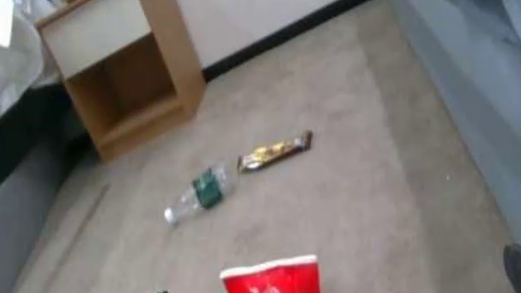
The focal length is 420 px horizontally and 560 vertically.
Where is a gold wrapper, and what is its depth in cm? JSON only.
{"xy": [267, 155], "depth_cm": 109.8}
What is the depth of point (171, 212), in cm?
103.6
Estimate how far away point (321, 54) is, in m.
1.503
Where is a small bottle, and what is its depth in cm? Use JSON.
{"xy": [215, 182], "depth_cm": 102.7}
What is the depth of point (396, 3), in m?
1.128
